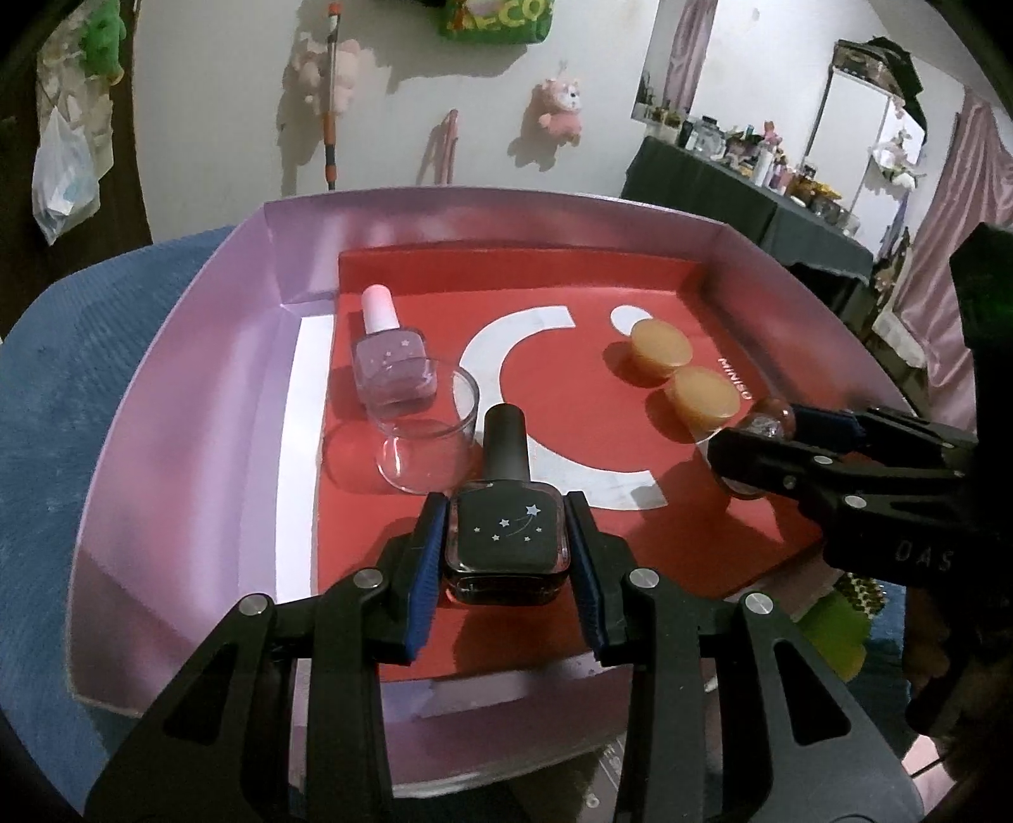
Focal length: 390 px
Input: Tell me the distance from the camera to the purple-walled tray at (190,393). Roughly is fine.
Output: About 10 centimetres from the camera.
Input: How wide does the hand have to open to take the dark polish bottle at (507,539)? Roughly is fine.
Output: I'd put it at 3 centimetres.
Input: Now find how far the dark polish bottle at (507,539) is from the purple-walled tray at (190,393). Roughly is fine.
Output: It's about 11 centimetres.
